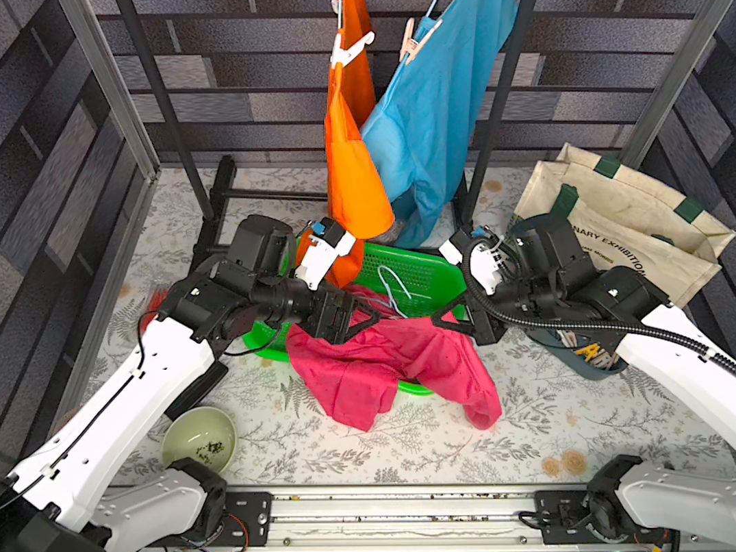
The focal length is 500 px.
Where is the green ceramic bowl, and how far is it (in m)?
(194, 435), 0.817 m
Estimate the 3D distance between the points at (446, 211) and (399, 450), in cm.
52.2
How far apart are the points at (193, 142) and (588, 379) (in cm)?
99.9
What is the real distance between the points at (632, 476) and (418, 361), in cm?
31.5
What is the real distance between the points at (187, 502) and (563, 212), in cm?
74.6
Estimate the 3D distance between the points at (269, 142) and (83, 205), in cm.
43.3
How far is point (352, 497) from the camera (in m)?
0.790
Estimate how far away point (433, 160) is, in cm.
78.9
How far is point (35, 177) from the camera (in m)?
0.846
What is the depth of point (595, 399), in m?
0.877
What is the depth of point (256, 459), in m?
0.814
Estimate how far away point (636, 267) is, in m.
0.876
